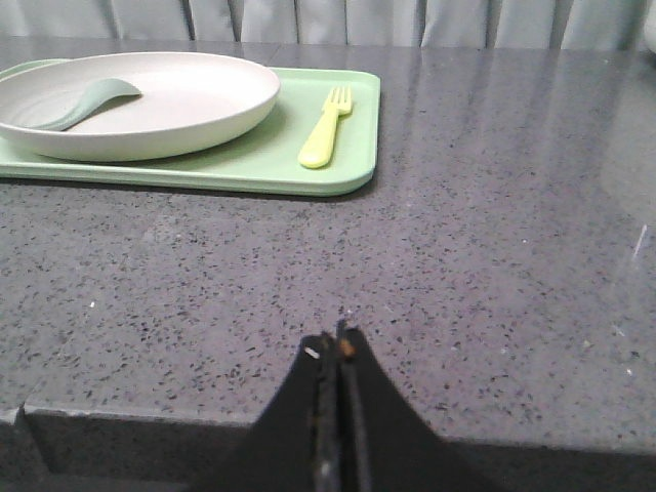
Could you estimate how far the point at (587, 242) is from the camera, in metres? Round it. 0.28 m
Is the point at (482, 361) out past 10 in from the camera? no
